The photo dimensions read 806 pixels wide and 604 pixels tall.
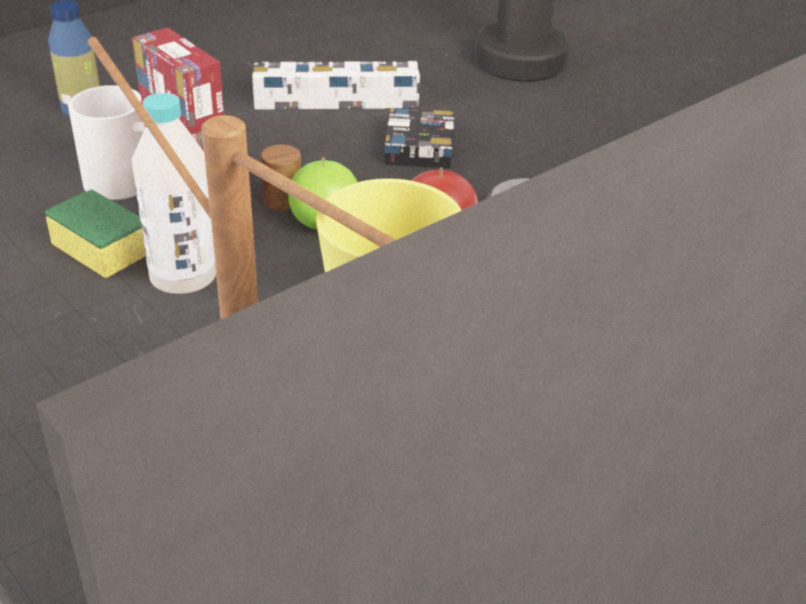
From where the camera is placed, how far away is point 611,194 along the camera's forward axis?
19.88 inches

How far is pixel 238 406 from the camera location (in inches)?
15.90

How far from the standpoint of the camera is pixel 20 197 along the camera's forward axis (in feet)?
3.643

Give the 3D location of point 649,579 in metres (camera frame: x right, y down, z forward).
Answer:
(0.194, 0.218, 0.830)

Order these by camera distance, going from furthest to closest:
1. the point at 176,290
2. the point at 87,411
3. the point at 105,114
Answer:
the point at 105,114 > the point at 176,290 > the point at 87,411

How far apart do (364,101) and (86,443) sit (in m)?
0.965

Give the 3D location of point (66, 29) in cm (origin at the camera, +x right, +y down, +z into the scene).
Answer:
(-38.0, -30.8, 119.1)

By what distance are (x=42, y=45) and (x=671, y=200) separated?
3.580 feet

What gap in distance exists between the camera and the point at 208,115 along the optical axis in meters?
0.971

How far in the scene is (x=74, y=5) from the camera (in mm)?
1190

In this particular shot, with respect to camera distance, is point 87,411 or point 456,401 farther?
point 456,401

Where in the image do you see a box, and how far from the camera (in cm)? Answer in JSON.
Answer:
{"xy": [419, 138], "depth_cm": 117.7}

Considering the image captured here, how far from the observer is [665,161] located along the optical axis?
0.522m

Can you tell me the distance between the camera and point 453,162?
1.191 m

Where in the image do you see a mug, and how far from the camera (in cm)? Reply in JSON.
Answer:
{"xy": [106, 140], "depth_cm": 106.8}

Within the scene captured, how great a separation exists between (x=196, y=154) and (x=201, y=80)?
2.89 inches

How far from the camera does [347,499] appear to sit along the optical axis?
1.596 ft

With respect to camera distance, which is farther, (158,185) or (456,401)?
(158,185)

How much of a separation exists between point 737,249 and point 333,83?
28.70 inches
